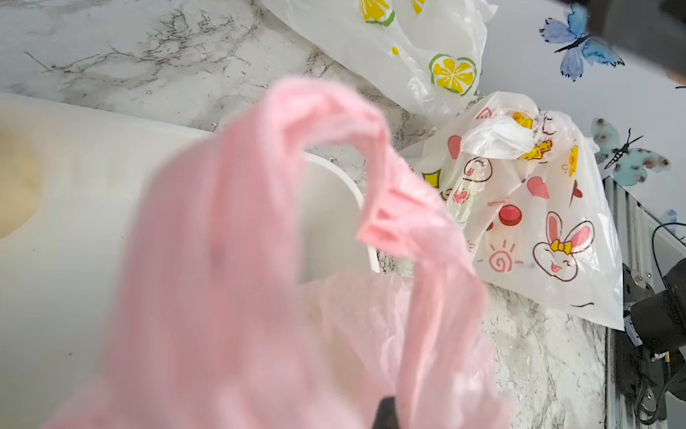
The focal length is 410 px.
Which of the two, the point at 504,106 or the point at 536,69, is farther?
the point at 536,69

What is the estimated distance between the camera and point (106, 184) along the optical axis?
33.4 centimetres

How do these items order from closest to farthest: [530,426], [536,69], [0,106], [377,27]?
[0,106] < [530,426] < [377,27] < [536,69]

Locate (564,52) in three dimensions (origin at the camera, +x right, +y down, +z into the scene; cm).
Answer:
(38.5, -26.2, 65.0)

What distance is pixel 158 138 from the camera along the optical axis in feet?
1.017

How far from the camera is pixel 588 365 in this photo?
18.15 inches

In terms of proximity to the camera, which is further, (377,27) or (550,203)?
(377,27)

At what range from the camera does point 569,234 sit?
1.304ft

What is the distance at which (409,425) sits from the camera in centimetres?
10.0

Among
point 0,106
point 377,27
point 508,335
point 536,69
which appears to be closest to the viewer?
point 0,106

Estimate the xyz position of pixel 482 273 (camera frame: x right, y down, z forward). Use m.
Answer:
(0.151, 0.058, 0.427)

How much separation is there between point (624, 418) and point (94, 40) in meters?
0.665

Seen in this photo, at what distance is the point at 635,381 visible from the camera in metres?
0.466

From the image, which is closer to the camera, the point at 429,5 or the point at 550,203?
the point at 550,203

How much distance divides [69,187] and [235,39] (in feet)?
0.813

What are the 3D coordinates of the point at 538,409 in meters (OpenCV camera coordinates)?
(0.199, 0.183, 0.406)

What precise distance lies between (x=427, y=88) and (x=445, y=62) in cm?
4.0

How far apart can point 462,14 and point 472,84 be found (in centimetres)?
8.3

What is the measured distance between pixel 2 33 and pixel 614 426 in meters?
0.689

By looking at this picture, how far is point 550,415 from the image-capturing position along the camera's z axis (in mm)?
408

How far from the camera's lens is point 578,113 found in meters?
0.697

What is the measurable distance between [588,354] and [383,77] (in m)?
0.404

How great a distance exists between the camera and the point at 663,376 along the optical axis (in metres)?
0.467
